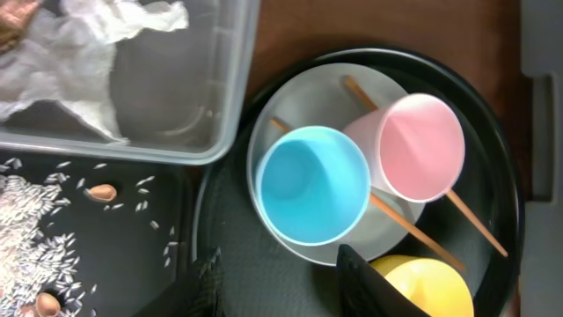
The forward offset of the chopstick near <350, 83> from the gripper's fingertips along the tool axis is 209 mm.
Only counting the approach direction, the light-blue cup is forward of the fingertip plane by 164 mm.
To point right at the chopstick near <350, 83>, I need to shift 66 mm right and 17 mm up.
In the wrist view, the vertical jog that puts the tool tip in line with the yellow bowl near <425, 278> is 150 mm down.
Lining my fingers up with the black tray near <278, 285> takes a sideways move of 3 mm left.
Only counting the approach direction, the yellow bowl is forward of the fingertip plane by 123 mm.
